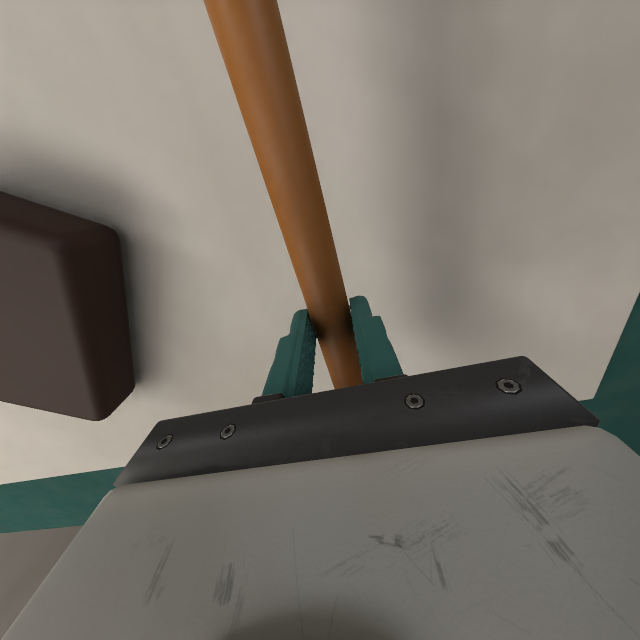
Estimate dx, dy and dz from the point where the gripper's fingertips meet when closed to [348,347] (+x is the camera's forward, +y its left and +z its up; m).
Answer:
(-0.007, -0.010, -0.020)

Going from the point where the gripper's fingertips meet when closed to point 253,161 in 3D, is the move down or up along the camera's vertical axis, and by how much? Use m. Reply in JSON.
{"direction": "up", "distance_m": 0.122}

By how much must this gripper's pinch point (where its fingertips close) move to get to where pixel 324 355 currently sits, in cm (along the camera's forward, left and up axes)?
(0.2, 0.5, -2.7)

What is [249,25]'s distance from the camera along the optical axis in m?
0.08

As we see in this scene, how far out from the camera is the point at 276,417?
0.06 m

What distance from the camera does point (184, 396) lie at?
1.058 feet

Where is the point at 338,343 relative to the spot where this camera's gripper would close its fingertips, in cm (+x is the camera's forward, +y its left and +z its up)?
(-1.1, -0.3, -1.7)

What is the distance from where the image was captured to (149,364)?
29.4cm

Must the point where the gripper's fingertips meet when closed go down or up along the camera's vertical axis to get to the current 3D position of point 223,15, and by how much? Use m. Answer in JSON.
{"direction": "up", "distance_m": 0.100}

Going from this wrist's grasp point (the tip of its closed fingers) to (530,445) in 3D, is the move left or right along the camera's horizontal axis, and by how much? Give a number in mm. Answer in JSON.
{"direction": "right", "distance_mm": 29}

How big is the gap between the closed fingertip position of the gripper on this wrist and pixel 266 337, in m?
0.14

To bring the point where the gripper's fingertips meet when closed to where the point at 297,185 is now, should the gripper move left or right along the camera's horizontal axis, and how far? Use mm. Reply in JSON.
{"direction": "left", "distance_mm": 18}

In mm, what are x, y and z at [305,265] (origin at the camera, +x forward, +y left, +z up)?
(119, 7, 28)

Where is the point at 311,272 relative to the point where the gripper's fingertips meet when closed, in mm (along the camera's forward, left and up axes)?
(-33, 13, 22)

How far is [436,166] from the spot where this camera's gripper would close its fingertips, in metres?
0.15

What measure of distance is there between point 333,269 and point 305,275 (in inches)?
0.60

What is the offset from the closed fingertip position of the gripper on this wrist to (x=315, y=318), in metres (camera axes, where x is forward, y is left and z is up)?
(-0.016, 0.011, -0.002)

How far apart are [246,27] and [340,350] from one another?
0.14 m

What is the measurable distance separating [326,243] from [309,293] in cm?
2.8

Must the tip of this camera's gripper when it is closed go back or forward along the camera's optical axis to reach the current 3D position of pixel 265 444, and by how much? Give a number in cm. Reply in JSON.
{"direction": "back", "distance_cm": 9.5}
